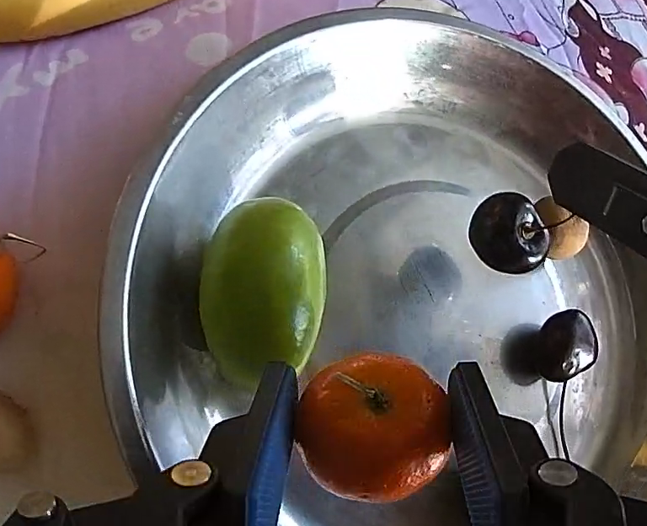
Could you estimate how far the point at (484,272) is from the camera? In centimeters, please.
19.5
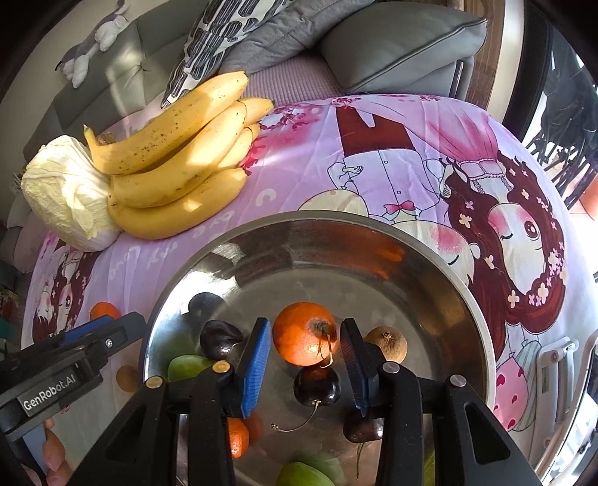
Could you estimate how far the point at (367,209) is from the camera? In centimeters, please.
17.6
